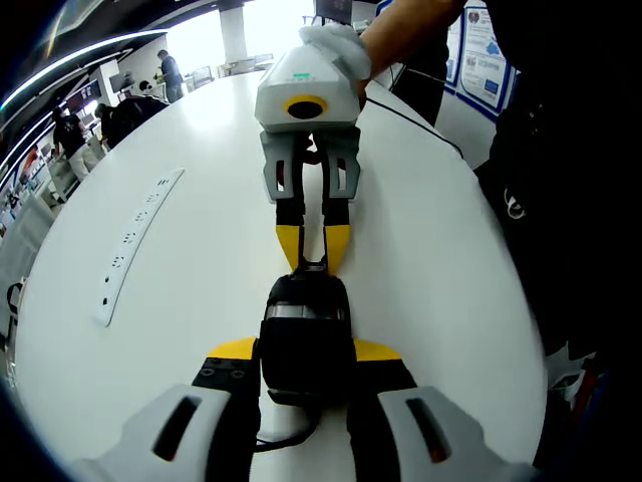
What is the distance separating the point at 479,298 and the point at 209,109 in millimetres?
863

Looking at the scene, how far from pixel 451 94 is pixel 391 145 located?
2.012 meters

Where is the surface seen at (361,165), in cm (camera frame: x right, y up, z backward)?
(7.5, 12.3, -31.2)

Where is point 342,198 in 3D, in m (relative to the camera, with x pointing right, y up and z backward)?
(0.024, 0.037, -0.173)

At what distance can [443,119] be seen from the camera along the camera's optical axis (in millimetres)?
1511

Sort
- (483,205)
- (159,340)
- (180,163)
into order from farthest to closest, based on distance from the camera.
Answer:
(180,163) → (483,205) → (159,340)

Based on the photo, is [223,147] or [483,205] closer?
[483,205]

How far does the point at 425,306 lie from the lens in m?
0.176

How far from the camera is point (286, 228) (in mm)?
177

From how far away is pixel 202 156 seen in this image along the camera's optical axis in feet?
1.134

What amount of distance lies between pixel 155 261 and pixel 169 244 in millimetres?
28

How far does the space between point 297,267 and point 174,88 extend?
403.3cm

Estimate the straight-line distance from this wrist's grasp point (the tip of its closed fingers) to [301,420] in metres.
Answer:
0.078

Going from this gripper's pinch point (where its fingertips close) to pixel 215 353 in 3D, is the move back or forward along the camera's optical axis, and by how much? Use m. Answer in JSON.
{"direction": "back", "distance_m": 0.034}

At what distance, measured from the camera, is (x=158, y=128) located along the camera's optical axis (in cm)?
53.7

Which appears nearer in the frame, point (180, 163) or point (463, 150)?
point (180, 163)

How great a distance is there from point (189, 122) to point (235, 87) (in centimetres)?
50.6

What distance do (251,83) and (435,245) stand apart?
116.2cm

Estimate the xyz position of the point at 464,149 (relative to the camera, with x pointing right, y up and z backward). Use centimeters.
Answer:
(132.3, 82.2, -136.4)

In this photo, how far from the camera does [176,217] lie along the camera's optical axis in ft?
0.803

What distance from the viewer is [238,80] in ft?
3.272

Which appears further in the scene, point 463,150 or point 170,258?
point 463,150

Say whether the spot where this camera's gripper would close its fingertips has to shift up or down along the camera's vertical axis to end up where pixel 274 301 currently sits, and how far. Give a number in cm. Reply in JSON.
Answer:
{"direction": "up", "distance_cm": 3.1}

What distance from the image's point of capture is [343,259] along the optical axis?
8.19 inches

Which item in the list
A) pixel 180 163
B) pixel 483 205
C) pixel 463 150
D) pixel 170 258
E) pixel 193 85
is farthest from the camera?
pixel 193 85

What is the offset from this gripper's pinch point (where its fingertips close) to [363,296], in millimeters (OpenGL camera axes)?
(42, 10, -69)

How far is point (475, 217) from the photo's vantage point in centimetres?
25.0
